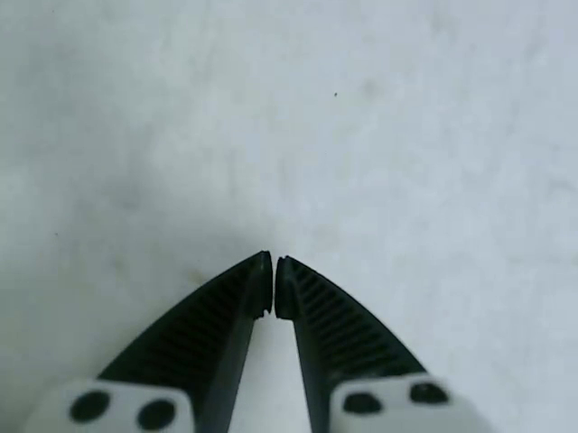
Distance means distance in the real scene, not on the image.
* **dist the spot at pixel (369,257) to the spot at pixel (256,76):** 3.5in
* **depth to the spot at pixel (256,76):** 6.7in
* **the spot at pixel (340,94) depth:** 6.8in
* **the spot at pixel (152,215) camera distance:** 6.3in
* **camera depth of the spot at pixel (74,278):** 6.1in
